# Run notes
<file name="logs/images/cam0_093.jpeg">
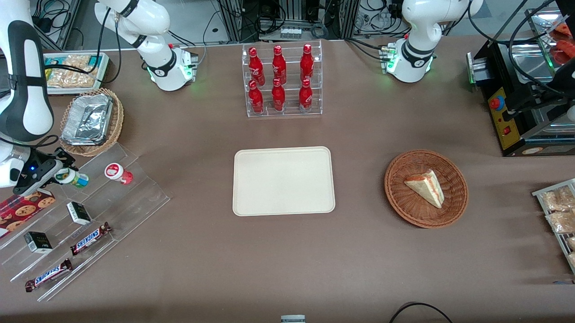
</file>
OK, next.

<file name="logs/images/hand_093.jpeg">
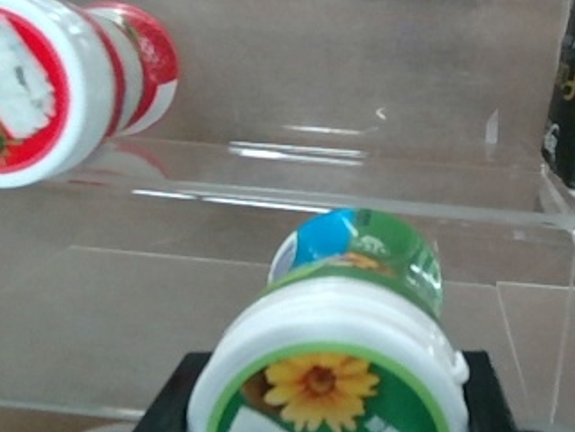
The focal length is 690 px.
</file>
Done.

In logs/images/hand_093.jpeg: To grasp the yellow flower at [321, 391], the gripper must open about 1.7 centimeters.
